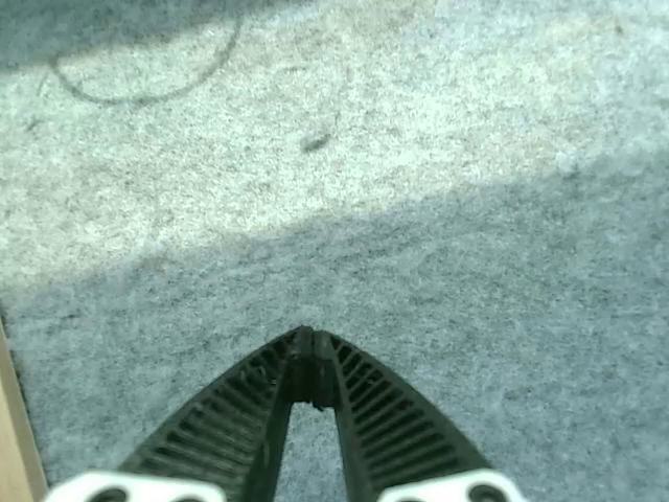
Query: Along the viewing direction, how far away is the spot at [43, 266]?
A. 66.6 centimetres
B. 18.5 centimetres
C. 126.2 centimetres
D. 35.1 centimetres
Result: B. 18.5 centimetres
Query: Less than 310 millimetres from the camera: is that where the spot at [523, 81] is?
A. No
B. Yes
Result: B. Yes
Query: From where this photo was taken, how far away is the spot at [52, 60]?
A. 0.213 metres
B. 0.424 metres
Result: A. 0.213 metres
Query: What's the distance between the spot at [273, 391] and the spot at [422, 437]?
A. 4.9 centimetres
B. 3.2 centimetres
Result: B. 3.2 centimetres
